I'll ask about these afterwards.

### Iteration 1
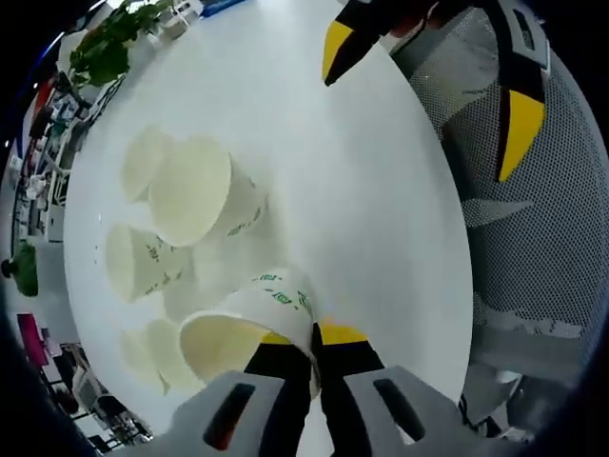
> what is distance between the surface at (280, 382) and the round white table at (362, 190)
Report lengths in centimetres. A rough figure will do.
16
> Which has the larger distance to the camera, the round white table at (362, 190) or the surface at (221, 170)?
round white table at (362, 190)
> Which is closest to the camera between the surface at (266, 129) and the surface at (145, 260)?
surface at (145, 260)

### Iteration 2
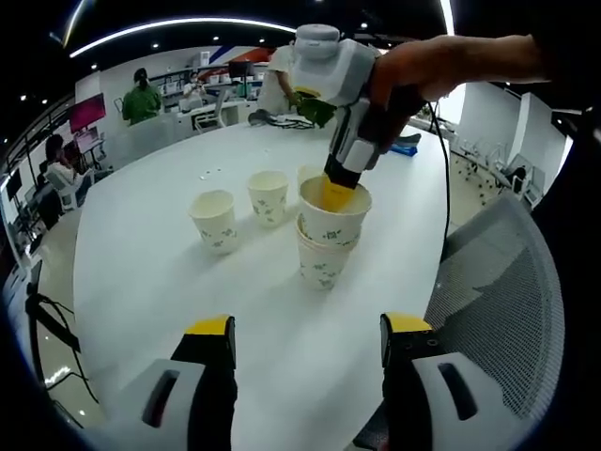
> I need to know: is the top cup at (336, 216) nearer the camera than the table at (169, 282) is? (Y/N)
Y

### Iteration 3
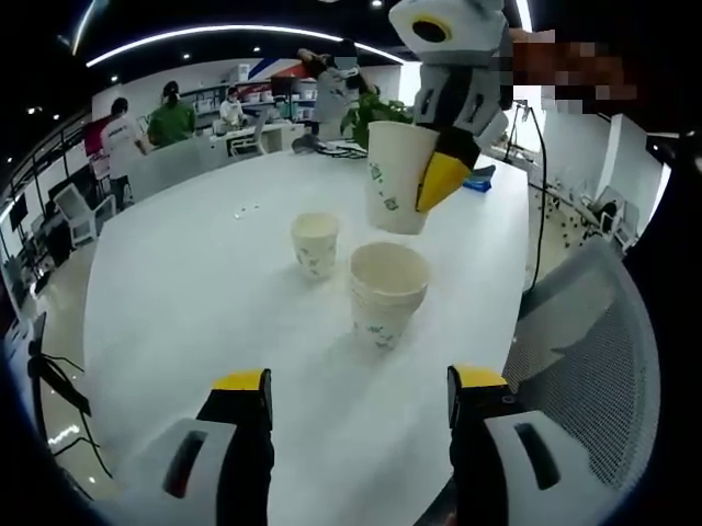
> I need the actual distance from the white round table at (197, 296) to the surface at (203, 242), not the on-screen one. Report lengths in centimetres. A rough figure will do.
16
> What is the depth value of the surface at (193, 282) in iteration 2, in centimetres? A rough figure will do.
25
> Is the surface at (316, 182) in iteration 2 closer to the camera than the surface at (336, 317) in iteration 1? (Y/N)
N
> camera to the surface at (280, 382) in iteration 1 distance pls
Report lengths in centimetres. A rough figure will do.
6
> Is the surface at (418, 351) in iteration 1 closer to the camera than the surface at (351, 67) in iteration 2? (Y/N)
N
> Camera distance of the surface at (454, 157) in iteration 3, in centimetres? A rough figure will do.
15
